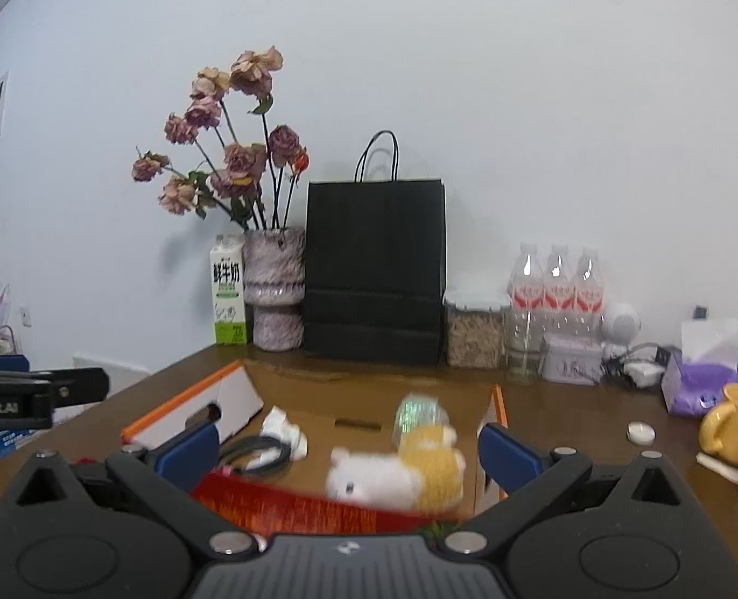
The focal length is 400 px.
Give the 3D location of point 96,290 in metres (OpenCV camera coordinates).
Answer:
(-0.845, -0.045, 1.042)

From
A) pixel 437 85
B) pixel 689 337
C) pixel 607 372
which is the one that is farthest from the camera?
pixel 437 85

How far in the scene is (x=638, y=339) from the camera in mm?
677

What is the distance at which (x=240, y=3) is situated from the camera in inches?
29.94

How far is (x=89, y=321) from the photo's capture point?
1.078 meters

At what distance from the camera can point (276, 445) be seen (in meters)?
0.391

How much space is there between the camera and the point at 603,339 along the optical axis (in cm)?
65.6

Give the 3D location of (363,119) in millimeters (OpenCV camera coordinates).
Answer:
(-9, -364, 752)

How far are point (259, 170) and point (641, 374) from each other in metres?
0.747

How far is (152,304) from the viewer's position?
98.2cm

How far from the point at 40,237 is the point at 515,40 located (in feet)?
5.183

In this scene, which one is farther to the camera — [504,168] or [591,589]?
[504,168]

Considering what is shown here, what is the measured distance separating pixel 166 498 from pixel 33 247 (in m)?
1.639

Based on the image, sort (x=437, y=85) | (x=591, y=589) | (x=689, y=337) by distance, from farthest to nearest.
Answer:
(x=437, y=85) > (x=689, y=337) > (x=591, y=589)

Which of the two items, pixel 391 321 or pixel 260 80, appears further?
pixel 391 321

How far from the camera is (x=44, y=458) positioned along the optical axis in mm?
63

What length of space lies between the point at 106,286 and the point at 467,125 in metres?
1.068

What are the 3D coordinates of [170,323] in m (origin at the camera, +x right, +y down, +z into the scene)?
(-0.528, 0.057, 0.976)

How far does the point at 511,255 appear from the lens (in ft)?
2.386

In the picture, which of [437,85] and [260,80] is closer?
[260,80]

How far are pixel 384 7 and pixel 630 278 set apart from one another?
0.746m

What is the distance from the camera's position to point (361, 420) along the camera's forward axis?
1.552ft

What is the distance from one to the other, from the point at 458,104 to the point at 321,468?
0.675 m
